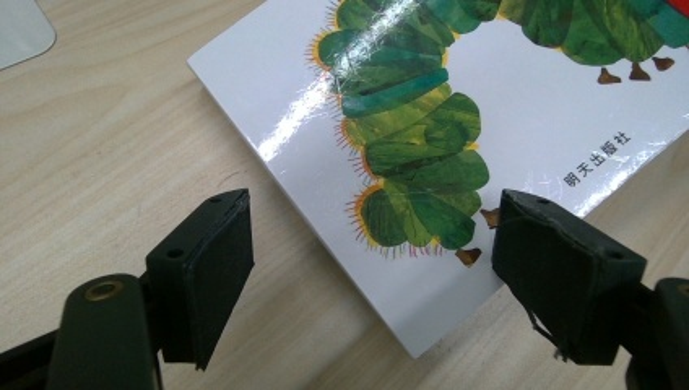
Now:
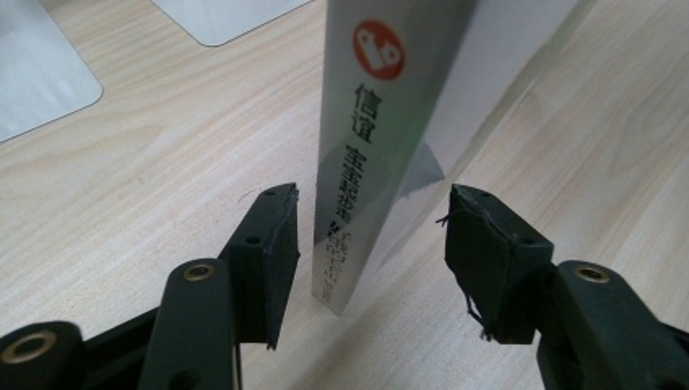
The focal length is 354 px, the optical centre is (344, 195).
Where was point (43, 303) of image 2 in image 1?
out of view
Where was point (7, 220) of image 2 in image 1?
out of view
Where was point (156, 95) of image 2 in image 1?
[123, 45]
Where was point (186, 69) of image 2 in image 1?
[161, 13]
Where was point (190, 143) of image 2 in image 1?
[163, 109]
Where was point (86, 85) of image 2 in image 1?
[35, 28]
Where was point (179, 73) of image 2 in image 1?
[152, 19]
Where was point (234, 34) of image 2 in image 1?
out of view
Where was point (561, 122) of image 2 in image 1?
hidden
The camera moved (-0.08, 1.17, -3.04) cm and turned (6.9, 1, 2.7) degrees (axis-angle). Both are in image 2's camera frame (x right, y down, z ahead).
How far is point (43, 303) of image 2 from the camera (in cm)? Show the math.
In image 1: out of view, so can't triangulate
Depth by eye ≈ 13.1 cm
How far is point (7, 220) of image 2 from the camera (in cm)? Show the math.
In image 1: out of view, so can't triangulate
Depth by eye ≈ 14.5 cm
